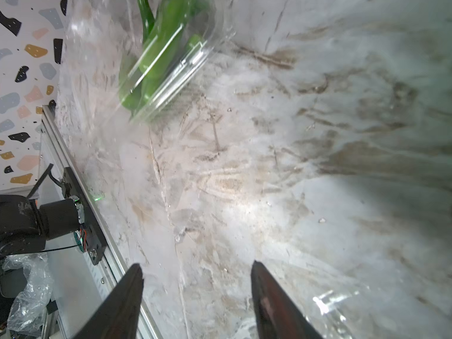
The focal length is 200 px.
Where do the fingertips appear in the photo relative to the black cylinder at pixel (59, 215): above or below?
below

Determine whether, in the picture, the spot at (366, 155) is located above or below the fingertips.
above

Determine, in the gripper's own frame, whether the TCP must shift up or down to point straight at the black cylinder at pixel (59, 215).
down

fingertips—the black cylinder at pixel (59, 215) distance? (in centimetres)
37.0

